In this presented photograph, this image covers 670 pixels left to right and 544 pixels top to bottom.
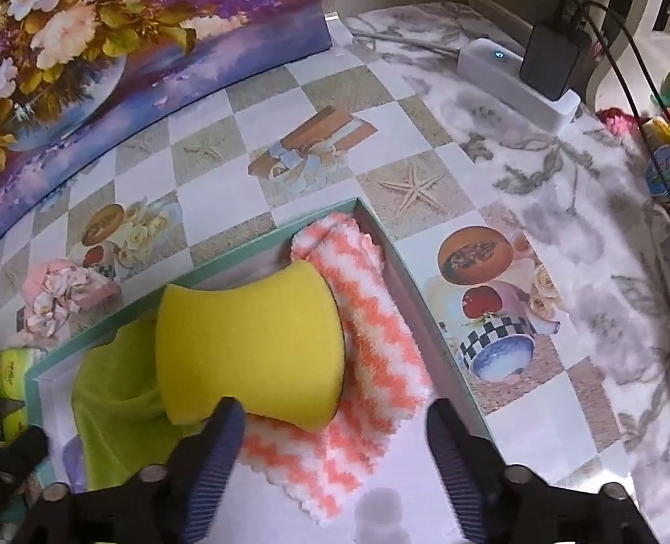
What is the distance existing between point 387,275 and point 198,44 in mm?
293

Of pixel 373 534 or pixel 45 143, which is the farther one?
pixel 45 143

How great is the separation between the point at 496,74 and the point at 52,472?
494mm

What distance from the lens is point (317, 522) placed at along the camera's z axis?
15.2 cm

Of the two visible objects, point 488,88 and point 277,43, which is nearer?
point 488,88

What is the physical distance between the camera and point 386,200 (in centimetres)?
24.6

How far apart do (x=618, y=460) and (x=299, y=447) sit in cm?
20.7

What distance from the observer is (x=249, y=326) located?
0.519 feet

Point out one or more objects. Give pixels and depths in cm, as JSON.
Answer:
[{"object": "orange-and-white cloth", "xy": [372, 340], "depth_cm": 16.6}, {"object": "yellow sponge", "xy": [249, 347], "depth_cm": 15.6}]

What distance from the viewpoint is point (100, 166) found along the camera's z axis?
314 millimetres

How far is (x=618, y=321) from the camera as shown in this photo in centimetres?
19.0

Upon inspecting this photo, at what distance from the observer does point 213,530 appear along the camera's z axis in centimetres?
16.8

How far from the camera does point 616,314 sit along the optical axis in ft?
0.629

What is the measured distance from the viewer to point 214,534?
0.548 feet

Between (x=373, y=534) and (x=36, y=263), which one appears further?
(x=36, y=263)

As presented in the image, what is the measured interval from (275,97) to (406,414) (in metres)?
0.290

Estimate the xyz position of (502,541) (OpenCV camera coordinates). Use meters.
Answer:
(0.037, 0.057, 0.054)

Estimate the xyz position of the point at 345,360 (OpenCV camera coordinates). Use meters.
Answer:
(0.005, 0.044, 0.175)
